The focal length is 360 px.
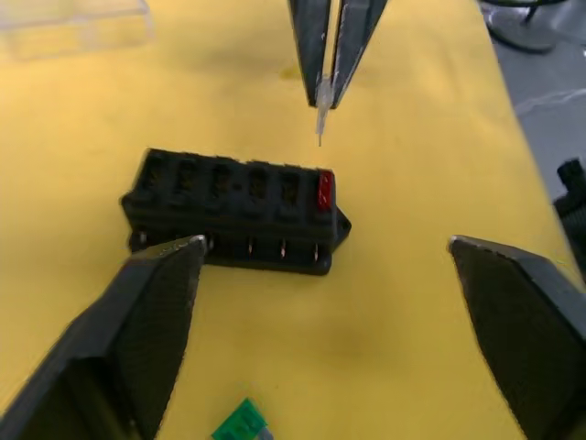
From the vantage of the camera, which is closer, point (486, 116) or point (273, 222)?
point (273, 222)

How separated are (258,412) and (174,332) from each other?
6.7cm

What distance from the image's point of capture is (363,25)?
0.111 metres

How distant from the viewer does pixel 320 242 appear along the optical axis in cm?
15.4

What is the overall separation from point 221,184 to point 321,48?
0.236 feet

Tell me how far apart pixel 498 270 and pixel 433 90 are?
0.217 m

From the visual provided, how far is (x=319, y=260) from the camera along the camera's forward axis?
0.525 ft

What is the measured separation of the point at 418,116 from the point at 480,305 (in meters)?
0.181

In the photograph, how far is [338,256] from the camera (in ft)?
0.568

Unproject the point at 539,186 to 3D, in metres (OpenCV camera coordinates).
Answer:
(0.148, -0.019, 0.215)

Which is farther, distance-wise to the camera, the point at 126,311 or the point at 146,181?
the point at 146,181

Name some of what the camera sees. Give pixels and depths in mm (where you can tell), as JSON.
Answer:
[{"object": "fuse box", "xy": [237, 214], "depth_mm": 150}, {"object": "clear cover", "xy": [75, 24]}]

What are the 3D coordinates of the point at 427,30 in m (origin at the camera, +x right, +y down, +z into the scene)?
(0.115, -0.162, 0.311)

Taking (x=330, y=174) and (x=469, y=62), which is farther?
(x=469, y=62)

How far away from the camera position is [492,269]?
0.080 meters

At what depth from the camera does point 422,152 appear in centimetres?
22.0

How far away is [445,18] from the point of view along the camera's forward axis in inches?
13.02

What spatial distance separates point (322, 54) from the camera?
115mm
